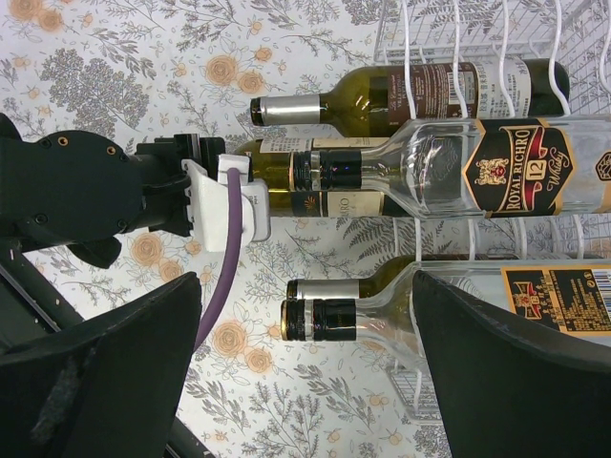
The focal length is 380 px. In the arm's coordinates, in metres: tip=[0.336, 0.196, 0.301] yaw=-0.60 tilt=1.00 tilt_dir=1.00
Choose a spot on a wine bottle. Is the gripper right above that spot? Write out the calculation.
Wine bottle: at (531, 166)
Where the gripper would land: (320, 281)
Error right in the picture ~ 0.135 m
Error up in the picture ~ 0.068 m
Picture right, in the arm's axes = (cos(yaw), sin(yaw)) = (cos(-0.60), sin(-0.60)) = (0.825, -0.565)
Picture up, in the arm's axes = (-sin(yaw), cos(yaw)) = (0.565, 0.825)
Move = error right * picture right + error up * picture up = 0.135 * (0.825, -0.565) + 0.068 * (0.565, 0.825) = (0.150, -0.020) m
New position = tip + move = (0.336, 0.196) + (0.150, -0.020) = (0.486, 0.176) m
Distance to move = sqrt(0.150**2 + (-0.020)**2) = 0.151 m
Lined up (within 0.02 m)? 0.151 >= 0.02, so no
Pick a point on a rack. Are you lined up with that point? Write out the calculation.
Rack: at (452, 32)
Where the gripper would land: (320, 281)
Error right in the picture ~ 0.163 m
Error up in the picture ~ 0.297 m
Picture right, in the arm's axes = (cos(yaw), sin(yaw)) = (cos(-0.60), sin(-0.60)) = (0.825, -0.565)
Picture up, in the arm's axes = (-sin(yaw), cos(yaw)) = (0.565, 0.825)
Move = error right * picture right + error up * picture up = 0.163 * (0.825, -0.565) + 0.297 * (0.565, 0.825) = (0.302, 0.153) m
New position = tip + move = (0.336, 0.196) + (0.302, 0.153) = (0.638, 0.349) m
Distance to move = sqrt(0.302**2 + 0.153**2) = 0.339 m
Lined up (within 0.02 m)? 0.339 >= 0.02, so no
